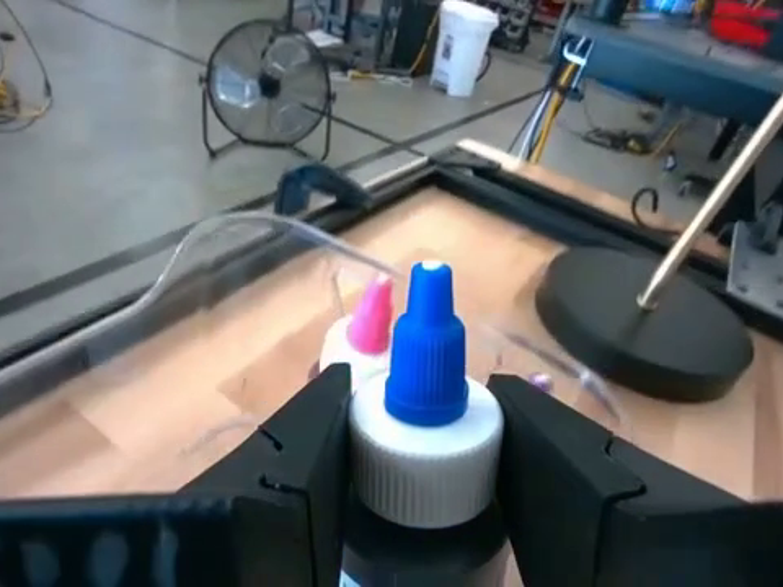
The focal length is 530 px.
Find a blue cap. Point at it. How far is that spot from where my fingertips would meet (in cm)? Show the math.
Where the fingertips would meet: pixel (425, 391), depth ≈ 11.0 cm
Blue cap: pixel (423, 367), depth ≈ 8.3 cm
Ahead = object depth - fingertip depth = 8.3 - 11.0 = -2.7 cm
Right of the fingertips ≈ -0.3 cm
Down from the fingertips ≈ -0.8 cm
Distance = √(ahead² + right² + down²) = √((-2.7)² + (-0.3)² + (-0.8)²) = 2.8 cm
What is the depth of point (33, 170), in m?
2.047
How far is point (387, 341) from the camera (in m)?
0.166
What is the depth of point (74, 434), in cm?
24.0
